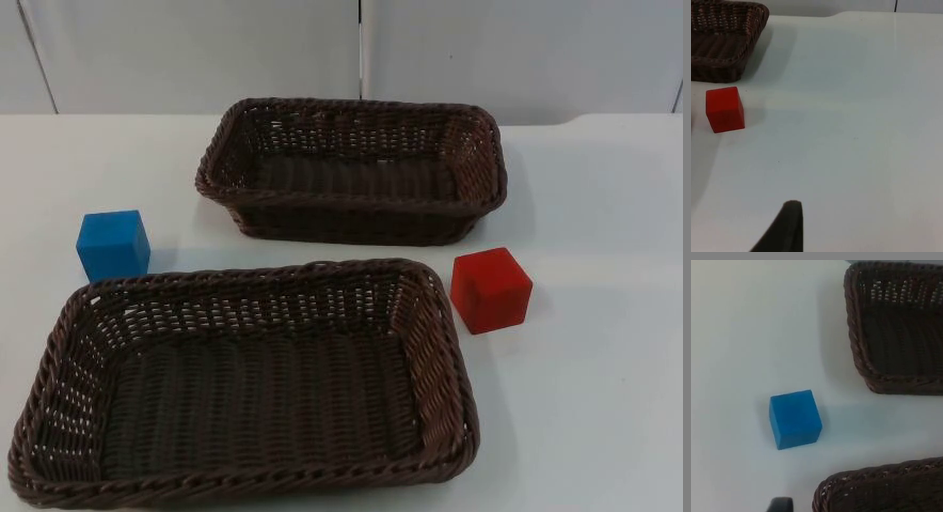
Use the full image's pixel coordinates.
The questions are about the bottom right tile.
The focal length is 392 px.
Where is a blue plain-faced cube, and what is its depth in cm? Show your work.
Pixel: (794, 419)
Opposite edges: (789, 393), (800, 445)
Size in pixels = √((800 - 789)² + (445 - 393)²) = 53 px
Real size ≈ 6.5 cm
Distance = focal length · real size / size in pixels = 392 · 6.5 / 53 = 48.1 cm
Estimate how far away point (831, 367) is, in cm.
53.4
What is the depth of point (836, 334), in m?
0.560
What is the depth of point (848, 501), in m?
0.423
